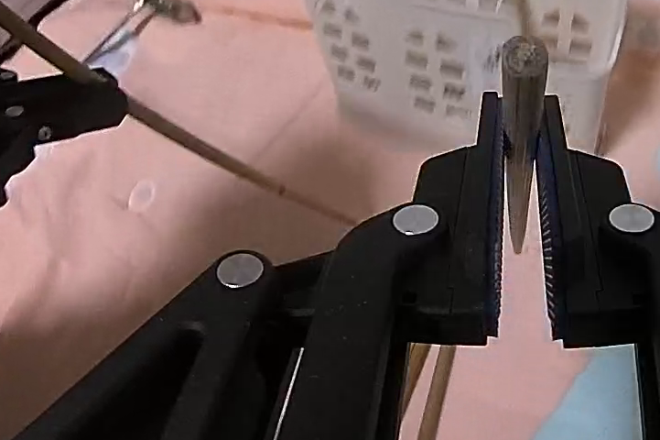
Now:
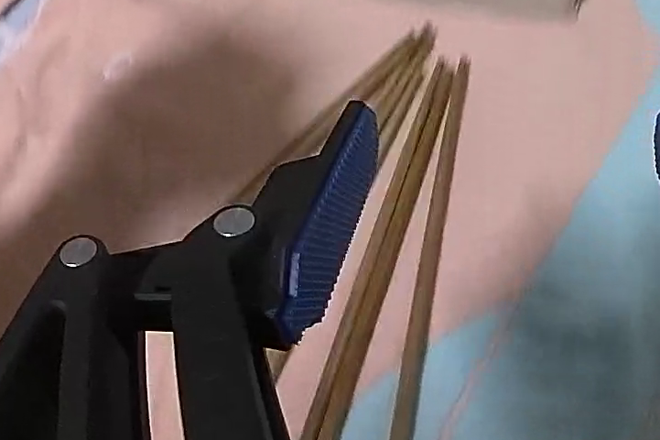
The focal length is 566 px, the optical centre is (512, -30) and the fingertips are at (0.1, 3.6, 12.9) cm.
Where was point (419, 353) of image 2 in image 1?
out of view
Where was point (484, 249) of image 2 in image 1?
[478, 422]
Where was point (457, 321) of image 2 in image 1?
out of view
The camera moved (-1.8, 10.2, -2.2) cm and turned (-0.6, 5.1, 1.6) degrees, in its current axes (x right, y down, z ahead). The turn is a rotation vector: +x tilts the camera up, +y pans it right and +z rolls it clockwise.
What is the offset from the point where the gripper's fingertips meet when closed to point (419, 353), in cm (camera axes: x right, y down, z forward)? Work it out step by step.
Same point in image 1: out of view, so can't triangulate
Depth: about 19.8 cm
Right of the camera: about -3.9 cm
Down from the camera: about 16.3 cm
From the fingertips = (right, down, depth) - fingertips = (-3.9, 16.3, 19.8) - (0.1, 3.6, 12.9) = (-4.0, 12.7, 6.9) cm
Is that point where the fingertips would close? no
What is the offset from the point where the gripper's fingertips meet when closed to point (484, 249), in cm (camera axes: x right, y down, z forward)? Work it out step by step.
Same point in image 1: (478, 422)
Lens distortion: too large to triangulate
Depth: about 24.3 cm
Right of the camera: about -1.3 cm
Down from the camera: about 13.2 cm
From the fingertips = (right, down, depth) - fingertips = (-1.3, 13.2, 24.3) - (0.1, 3.6, 12.9) = (-1.4, 9.6, 11.4) cm
Is that point where the fingertips would close? no
